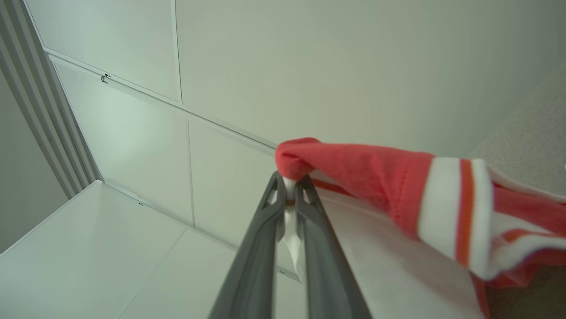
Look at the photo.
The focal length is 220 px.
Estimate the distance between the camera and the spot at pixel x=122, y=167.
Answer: 130.9 cm.
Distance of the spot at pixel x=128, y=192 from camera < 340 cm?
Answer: Yep.
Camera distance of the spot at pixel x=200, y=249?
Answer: It's roughly 134.4 cm from the lens.
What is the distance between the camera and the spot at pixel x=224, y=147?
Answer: The depth is 92.5 cm.
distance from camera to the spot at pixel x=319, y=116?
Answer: Approximately 72.3 cm.
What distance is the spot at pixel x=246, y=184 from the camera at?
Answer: Depth: 100.7 cm.
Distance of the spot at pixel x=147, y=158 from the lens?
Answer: Close to 116.7 cm.
